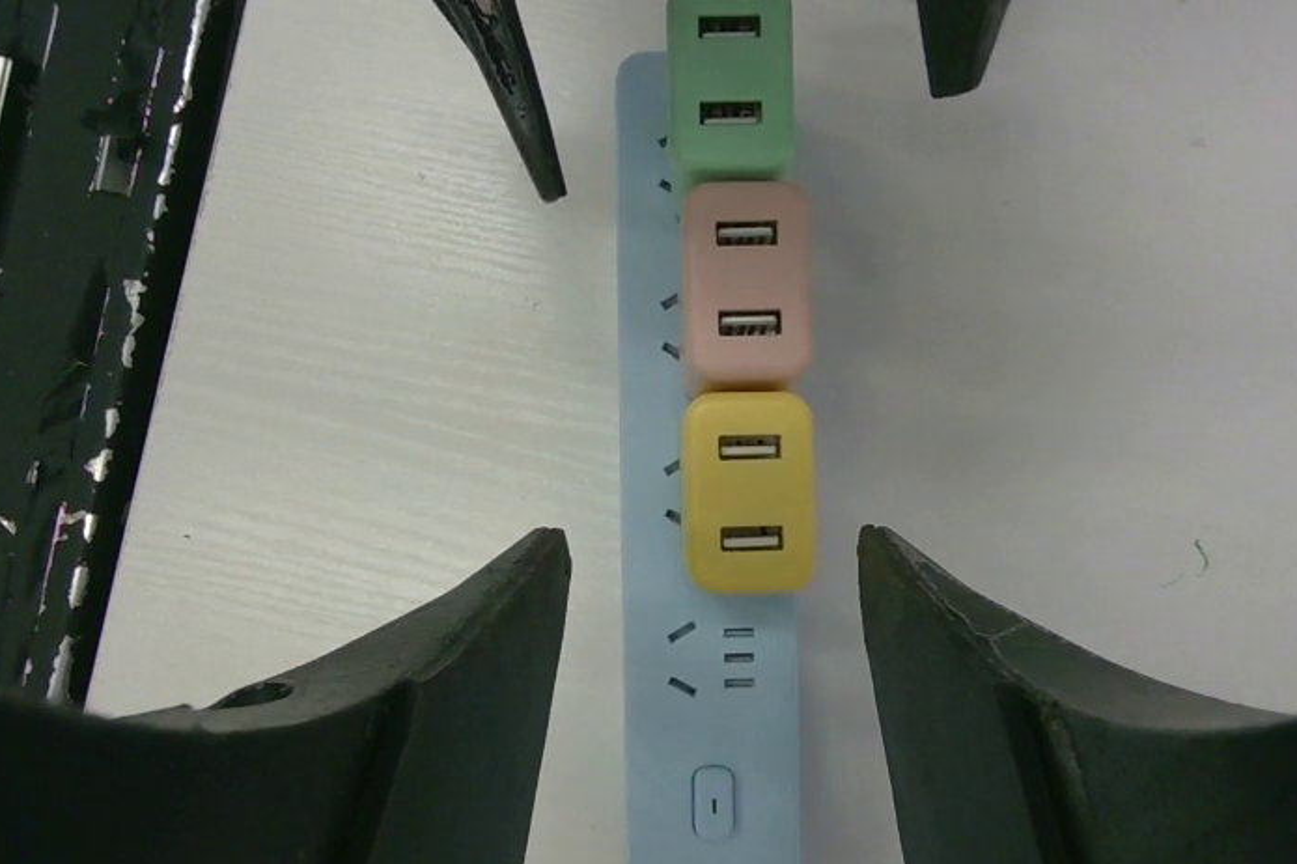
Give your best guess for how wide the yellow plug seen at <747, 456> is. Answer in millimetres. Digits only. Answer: 25
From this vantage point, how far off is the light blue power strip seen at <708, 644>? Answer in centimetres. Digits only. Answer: 20.2
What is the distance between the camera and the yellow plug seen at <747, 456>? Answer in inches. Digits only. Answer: 6.3
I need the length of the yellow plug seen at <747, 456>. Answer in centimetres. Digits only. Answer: 3.9
